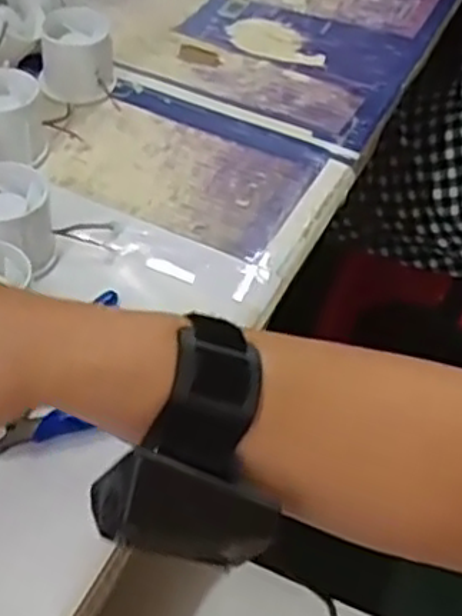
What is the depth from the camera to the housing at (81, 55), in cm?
62.2
